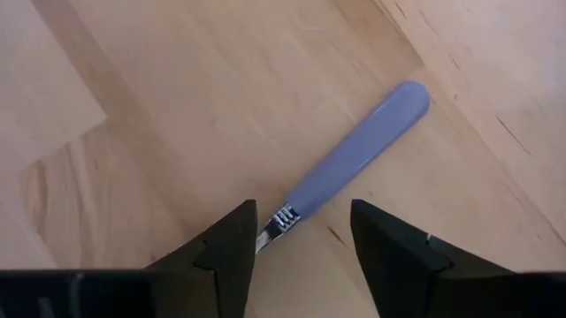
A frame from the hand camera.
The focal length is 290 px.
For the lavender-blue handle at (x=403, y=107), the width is 15 millimetres.
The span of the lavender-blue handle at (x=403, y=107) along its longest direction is 84 millimetres.
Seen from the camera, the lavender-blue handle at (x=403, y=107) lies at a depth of 133 millimetres.
